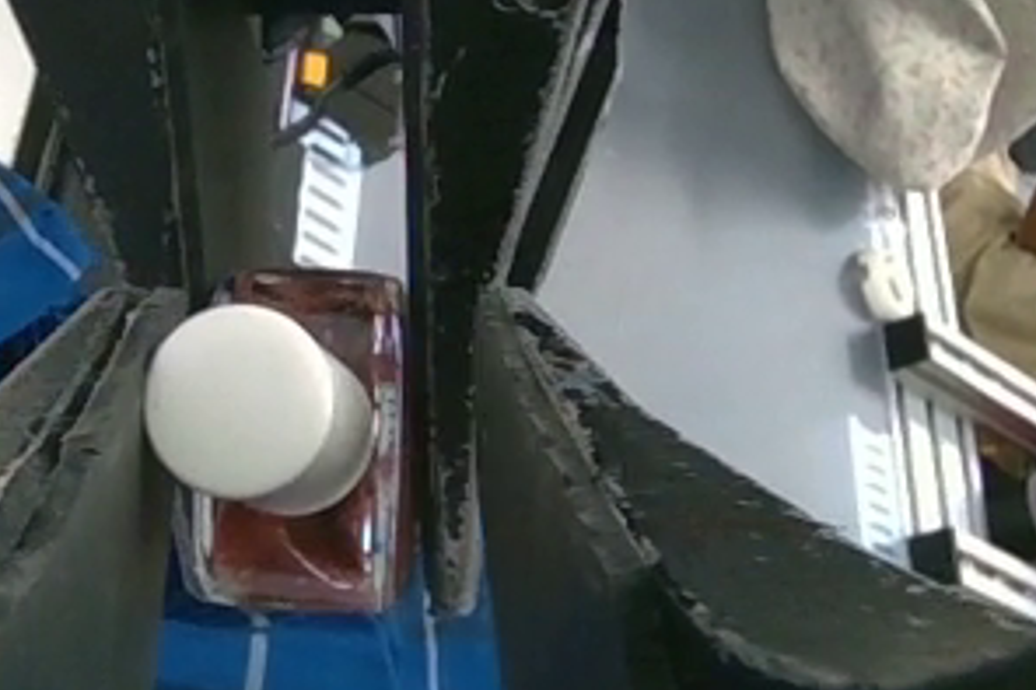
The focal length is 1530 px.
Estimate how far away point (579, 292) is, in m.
0.69
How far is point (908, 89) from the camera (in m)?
0.85
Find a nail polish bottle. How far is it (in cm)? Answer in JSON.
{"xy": [271, 383], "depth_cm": 12.3}
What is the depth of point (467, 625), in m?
0.54
